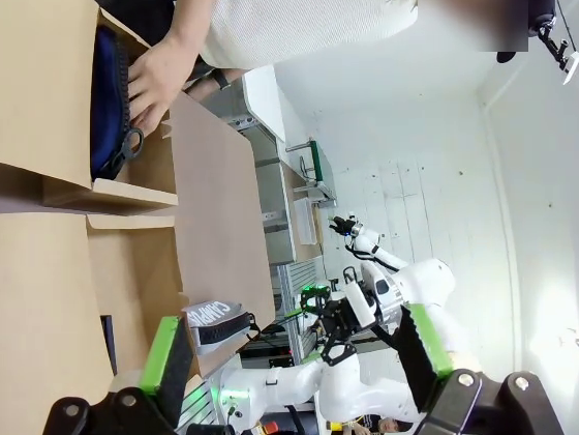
<question>What is the depth value of the surface at 218,372?</question>
<answer>100.1 centimetres</answer>
<question>Taking the surface at 217,264 as the reference, how far behind it is the surface at 444,208 in depth?</question>
<answer>234.0 centimetres</answer>
<question>Would the surface at 1,283 be more than 9.5 centimetres from the camera in this shot?</question>
<answer>yes</answer>
<question>Does the gap between the lens and the surface at 484,320 exceed 700 centimetres?</question>
<answer>no</answer>
<question>Range to the surface at 510,352?</question>
<answer>284.1 centimetres</answer>
<question>Report the depth value at the surface at 111,340.</question>
<answer>41.4 centimetres</answer>
<question>I want to know how far the surface at 111,340 is from the surface at 1,283.</question>
<answer>21.7 centimetres</answer>
<question>If you measured straight from the surface at 217,264 to the surface at 218,372 with a ruler, what would you get?</question>
<answer>37.6 centimetres</answer>
